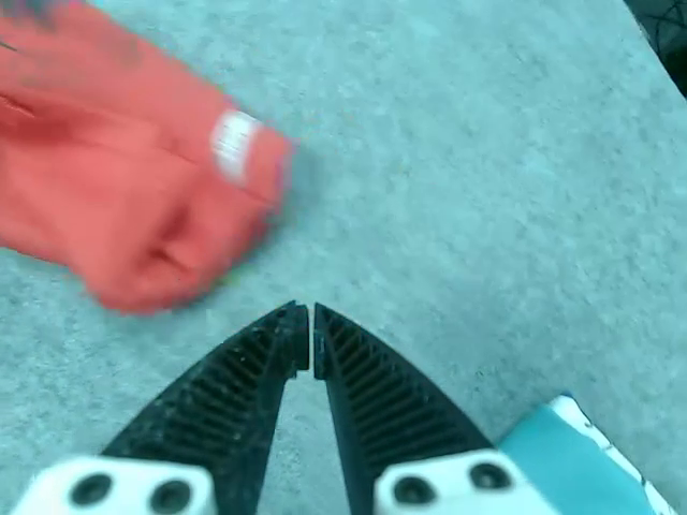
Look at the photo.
[request] Distance of point x=53, y=380 from the lens, in cm? No need to be exact. Number only.
[reply] 24
[request] Work out how far the teal shirt at x=569, y=452 is from the camera's viewpoint. Use cm. No need to be exact. Number only.
[reply] 25
[request] From the camera, how far is point x=296, y=17, in cm? No need to be exact. Number only.
[reply] 26
[request] What depth would a depth sensor at the camera report for point x=38, y=62, in cm? No need to be exact. Number only.
[reply] 23
